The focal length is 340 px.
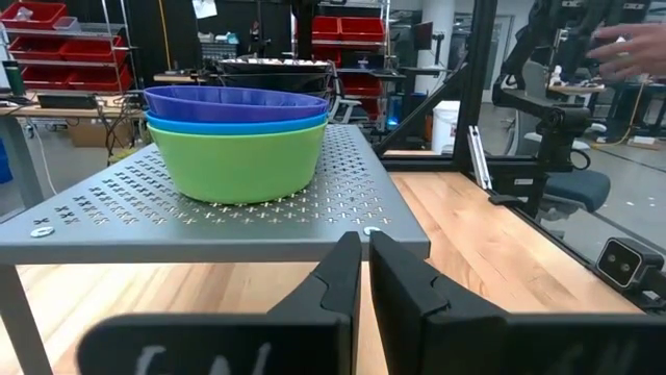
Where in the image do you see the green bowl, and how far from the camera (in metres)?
(241,161), 0.190 metres

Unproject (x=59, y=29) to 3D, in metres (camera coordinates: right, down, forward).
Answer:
(-3.804, -2.223, 4.593)

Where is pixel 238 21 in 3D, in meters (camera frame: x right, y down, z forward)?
(-1.433, -2.503, 4.935)

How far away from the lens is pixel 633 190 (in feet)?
10.630

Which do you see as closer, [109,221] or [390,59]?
[109,221]

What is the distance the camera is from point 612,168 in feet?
12.918

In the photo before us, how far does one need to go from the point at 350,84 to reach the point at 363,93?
22.2 centimetres

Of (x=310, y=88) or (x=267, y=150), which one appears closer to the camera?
(x=267, y=150)

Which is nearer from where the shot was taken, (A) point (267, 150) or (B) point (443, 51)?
(A) point (267, 150)

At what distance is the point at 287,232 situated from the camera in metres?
0.181

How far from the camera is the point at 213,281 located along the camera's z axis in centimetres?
38.8

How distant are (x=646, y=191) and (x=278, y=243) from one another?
170.91 inches

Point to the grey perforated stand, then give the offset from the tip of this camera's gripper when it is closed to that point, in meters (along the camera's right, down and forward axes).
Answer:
(208,225), offset (-0.080, 0.000, 0.076)

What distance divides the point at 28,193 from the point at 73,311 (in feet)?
10.251

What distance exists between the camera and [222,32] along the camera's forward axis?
4.977m

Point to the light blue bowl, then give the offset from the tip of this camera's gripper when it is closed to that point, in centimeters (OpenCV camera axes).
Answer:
[234,128], offset (-6.4, -5.2, 6.9)

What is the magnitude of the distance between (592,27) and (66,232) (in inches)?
36.26

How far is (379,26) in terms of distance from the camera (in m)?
4.782

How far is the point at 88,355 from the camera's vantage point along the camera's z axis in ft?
0.114

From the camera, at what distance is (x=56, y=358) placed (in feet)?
0.929

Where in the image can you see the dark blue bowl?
[234, 102]
